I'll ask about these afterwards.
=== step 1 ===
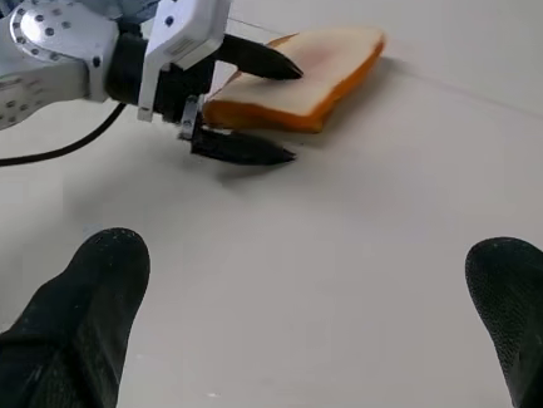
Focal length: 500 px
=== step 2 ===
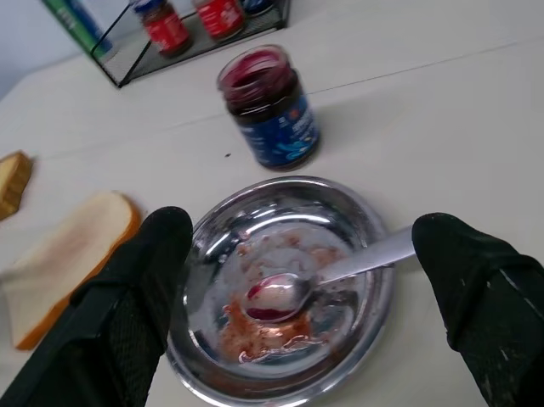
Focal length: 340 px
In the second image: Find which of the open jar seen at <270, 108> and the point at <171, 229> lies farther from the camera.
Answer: the open jar seen at <270, 108>
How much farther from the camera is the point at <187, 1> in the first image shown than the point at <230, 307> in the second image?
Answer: 9.2 centimeters
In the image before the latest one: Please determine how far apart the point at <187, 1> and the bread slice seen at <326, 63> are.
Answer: 13.5 centimeters
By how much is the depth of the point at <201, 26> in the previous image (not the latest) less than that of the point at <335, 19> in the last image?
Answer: 10.0 centimeters
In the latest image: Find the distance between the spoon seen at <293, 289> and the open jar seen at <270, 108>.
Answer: 12.3 centimeters
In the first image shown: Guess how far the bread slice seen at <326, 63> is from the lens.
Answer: 40.2 centimeters
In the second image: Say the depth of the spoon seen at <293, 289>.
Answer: 20.6 centimeters
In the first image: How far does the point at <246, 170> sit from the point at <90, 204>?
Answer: 12.8 centimeters
